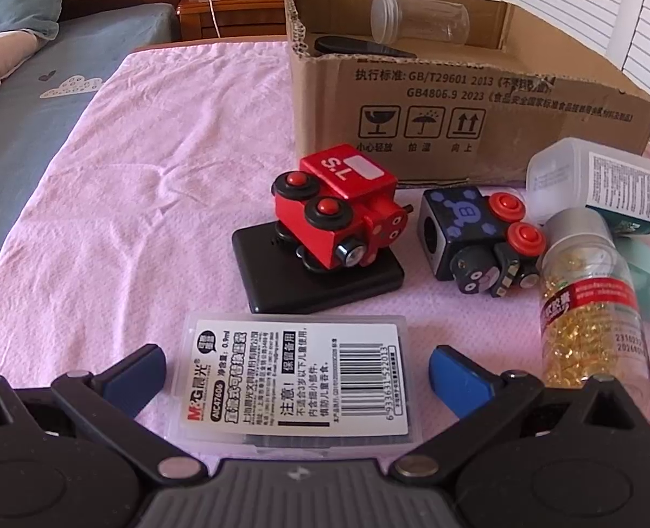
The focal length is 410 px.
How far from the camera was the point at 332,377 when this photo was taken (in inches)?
5.58

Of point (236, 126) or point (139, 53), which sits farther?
point (139, 53)

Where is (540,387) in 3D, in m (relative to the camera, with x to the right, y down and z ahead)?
(0.053, 0.030, 0.086)

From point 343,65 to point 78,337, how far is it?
0.167m

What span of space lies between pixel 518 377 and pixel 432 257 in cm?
9.8

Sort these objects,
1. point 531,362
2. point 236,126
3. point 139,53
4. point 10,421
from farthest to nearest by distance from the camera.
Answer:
point 139,53
point 236,126
point 531,362
point 10,421

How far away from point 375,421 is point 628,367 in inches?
3.69

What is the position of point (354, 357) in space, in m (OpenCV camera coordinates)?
(0.011, 0.034, 0.147)

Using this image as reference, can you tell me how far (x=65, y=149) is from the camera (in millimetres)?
239

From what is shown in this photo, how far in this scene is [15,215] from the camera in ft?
1.016

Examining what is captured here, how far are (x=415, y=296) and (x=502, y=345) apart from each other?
0.045m

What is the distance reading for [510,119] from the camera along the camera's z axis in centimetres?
19.4

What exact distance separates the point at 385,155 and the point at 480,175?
2.46 inches

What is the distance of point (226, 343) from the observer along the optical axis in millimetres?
150

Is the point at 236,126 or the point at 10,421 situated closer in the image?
the point at 10,421

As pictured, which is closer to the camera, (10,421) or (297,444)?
(10,421)

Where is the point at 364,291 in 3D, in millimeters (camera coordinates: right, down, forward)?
(17, 11, 171)

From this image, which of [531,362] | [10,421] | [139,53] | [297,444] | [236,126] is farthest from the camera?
[139,53]

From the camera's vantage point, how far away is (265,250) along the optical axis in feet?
0.585

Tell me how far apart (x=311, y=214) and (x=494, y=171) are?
0.132m

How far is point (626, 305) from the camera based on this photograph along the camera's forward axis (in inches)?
4.84

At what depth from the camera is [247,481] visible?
0.185 ft

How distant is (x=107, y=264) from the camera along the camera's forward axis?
177 mm
